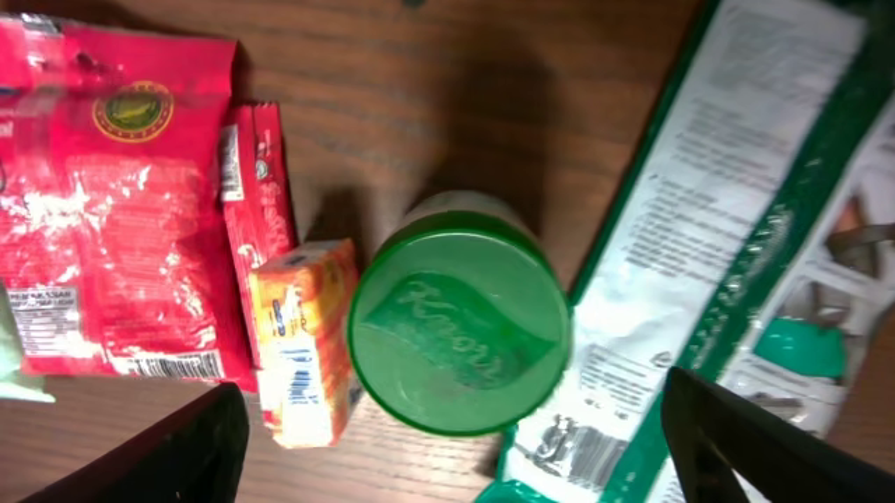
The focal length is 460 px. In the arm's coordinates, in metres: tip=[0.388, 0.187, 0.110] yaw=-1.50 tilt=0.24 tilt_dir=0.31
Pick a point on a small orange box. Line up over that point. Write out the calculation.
Small orange box: pixel (301, 338)
Spot straight below the gripper: (450, 346)
Offset right in the image ≈ -0.057 m
Offset up in the image ≈ -0.013 m
Image right, in the arm's axes = (cos(yaw), sin(yaw)) = (cos(-1.50), sin(-1.50)) = (0.071, -0.997)
Image up, in the arm's axes = (-sin(yaw), cos(yaw)) = (0.997, 0.071)
Move = offset right × image right + offset up × image up = -0.057 × (0.071, -0.997) + (-0.013) × (0.997, 0.071) = (-0.017, 0.056) m
Goal = tip + move = (0.388, 0.187) + (-0.017, 0.056) = (0.371, 0.243) m
Distance to move = √((-0.017)² + 0.056²) = 0.059 m
Lined up before the move (within 0.02 m)? 0.059 ≥ 0.02, so no
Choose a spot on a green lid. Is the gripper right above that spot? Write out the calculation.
Green lid: pixel (459, 330)
Spot straight below the gripper: (450, 346)
Offset right in the image ≈ 0.002 m
Offset up in the image ≈ 0.005 m
Image right, in the arm's axes = (cos(yaw), sin(yaw)) = (cos(-1.50), sin(-1.50)) = (0.071, -0.997)
Image up, in the arm's axes = (-sin(yaw), cos(yaw)) = (0.997, 0.071)
Move = offset right × image right + offset up × image up = 0.002 × (0.071, -0.997) + 0.005 × (0.997, 0.071) = (0.005, -0.002) m
Goal = tip + move = (0.388, 0.187) + (0.005, -0.002) = (0.393, 0.185) m
Distance to move = √(0.005² + (-0.002)²) = 0.005 m
Lined up (within 0.02 m)? 0.005 < 0.02, so yes
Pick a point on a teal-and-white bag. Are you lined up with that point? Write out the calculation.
Teal-and-white bag: pixel (726, 266)
Spot straight below the gripper: (450, 346)
Offset right in the image ≈ 0.113 m
Offset up in the image ≈ 0.009 m
Image right, in the arm's axes = (cos(yaw), sin(yaw)) = (cos(-1.50), sin(-1.50)) = (0.071, -0.997)
Image up, in the arm's axes = (-sin(yaw), cos(yaw)) = (0.997, 0.071)
Move = offset right × image right + offset up × image up = 0.113 × (0.071, -0.997) + 0.009 × (0.997, 0.071) = (0.017, -0.112) m
Goal = tip + move = (0.388, 0.187) + (0.017, -0.112) = (0.405, 0.075) m
Distance to move = √(0.017² + (-0.112)²) = 0.113 m
Lined up (within 0.02 m)? 0.113 ≥ 0.02, so no
